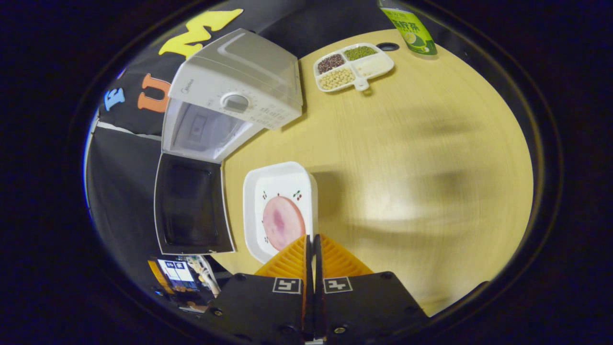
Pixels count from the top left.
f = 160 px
**Please tell me the depth of the microwave at pixel (234,91) as seen from the camera. Give it in centimetres. A rough figure will do. Digits only. If something is missing from the image, reply 'absent'.**
17

**distance camera the spot at pixel (364,216)
Give it in centimetres. A rough figure will do. Digits only.**
18

**If you stretched a string from the spot at pixel (280,76) straight to the open door at pixel (189,211), how long would it be? Give it in centimetres. A rough figure will do. Digits only. If something is missing from the image, reply 'absent'.**
48

